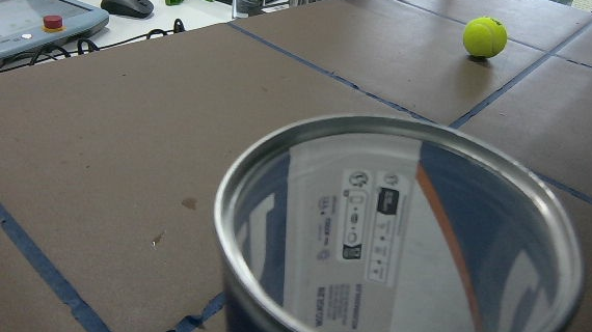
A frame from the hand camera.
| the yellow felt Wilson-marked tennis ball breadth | 7 cm |
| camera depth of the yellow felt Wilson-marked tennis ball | 74 cm |
